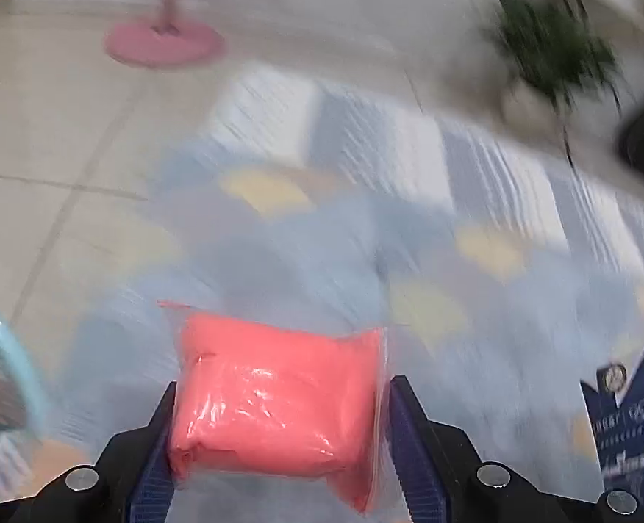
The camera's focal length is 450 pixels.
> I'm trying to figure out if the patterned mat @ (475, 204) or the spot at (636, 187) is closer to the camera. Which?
The patterned mat @ (475, 204).
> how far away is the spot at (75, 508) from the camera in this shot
Roughly 5.9 centimeters.
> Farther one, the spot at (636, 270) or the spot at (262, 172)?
The spot at (636, 270).
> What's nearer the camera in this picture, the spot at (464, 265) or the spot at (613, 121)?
The spot at (464, 265).
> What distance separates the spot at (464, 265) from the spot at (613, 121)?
Roughly 186.9 centimeters.
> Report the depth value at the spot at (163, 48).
Roughly 115.8 centimeters.
